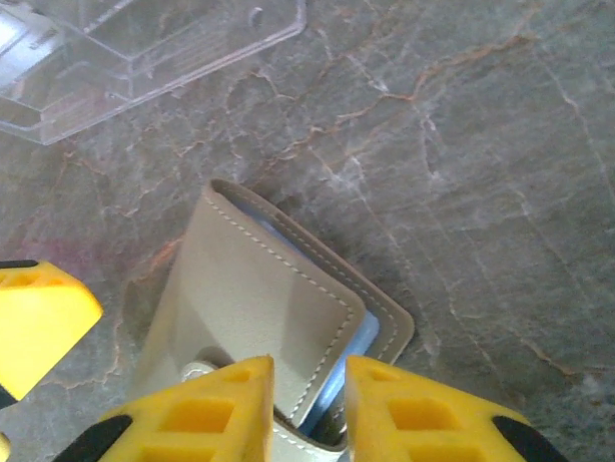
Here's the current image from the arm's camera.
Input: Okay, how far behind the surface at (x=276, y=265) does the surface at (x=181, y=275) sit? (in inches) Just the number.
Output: 0.8
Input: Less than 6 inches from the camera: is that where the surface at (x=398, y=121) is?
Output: yes
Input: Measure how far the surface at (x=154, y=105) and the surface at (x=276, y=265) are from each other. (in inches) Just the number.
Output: 4.5
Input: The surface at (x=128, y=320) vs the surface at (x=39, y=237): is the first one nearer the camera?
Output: yes
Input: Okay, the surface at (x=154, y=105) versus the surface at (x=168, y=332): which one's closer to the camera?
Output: surface at (x=168, y=332)
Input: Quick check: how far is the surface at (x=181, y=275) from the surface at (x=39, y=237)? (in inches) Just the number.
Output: 6.9
